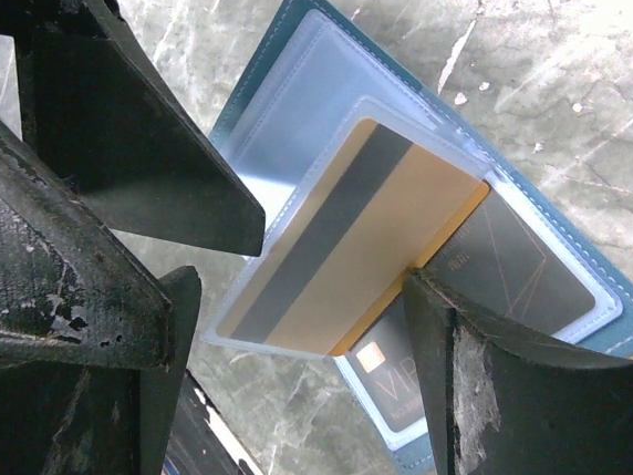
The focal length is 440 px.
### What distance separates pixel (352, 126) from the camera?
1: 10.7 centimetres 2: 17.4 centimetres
1

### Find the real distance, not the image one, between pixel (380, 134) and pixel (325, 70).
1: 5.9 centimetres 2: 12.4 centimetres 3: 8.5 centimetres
1

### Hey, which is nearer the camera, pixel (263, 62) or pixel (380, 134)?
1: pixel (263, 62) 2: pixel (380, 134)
2

